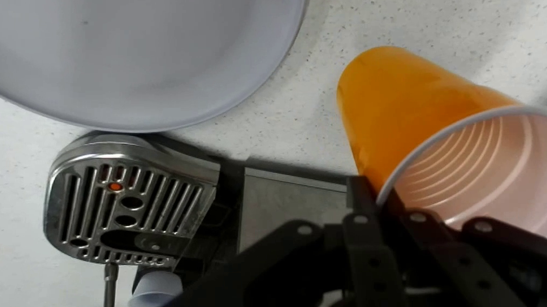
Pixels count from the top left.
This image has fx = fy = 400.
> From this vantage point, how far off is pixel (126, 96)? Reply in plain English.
Pixel (126, 96) has a depth from the camera of 33.0 centimetres.
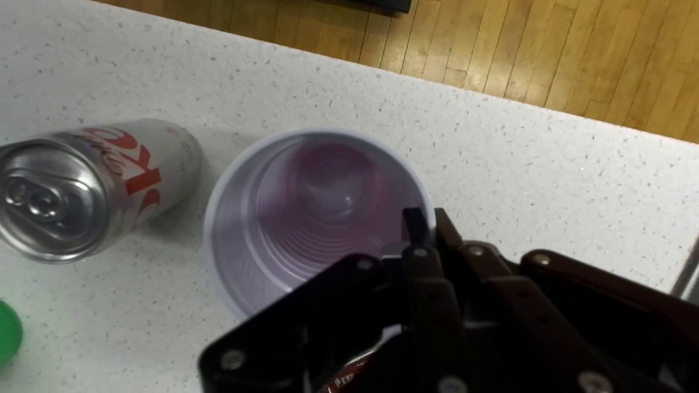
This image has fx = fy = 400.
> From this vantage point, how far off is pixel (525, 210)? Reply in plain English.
Pixel (525, 210) has a depth from the camera of 27.4 centimetres.
